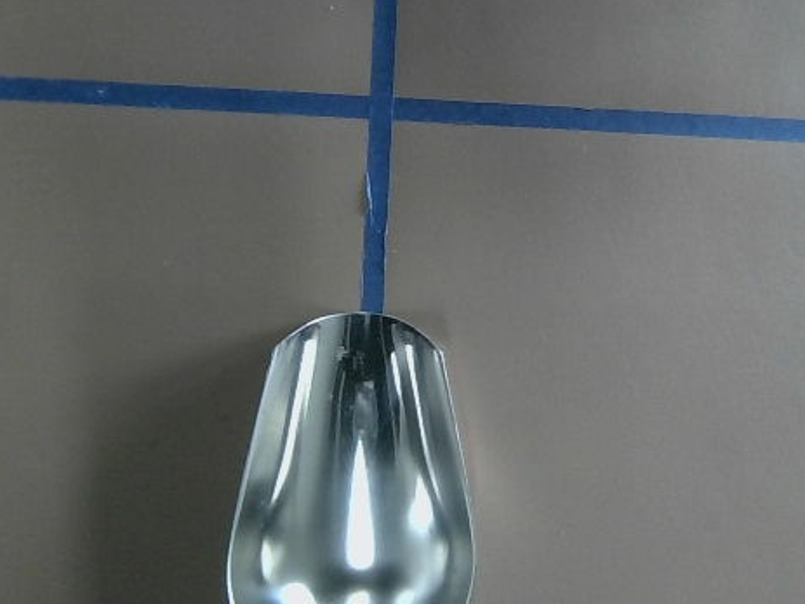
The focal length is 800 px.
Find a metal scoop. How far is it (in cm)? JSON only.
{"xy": [350, 549], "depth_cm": 33.3}
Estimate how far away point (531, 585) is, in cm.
36.4
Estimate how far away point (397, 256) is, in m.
0.35
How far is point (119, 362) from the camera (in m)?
0.35
